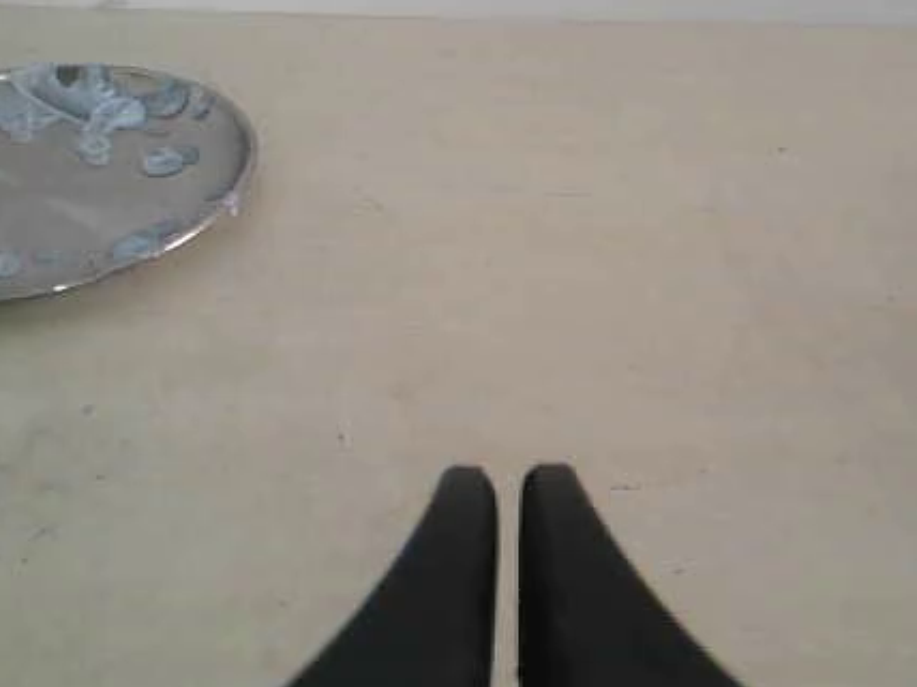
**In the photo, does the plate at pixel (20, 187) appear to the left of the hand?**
yes

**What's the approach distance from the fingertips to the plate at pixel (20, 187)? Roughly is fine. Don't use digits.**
thirty-six centimetres

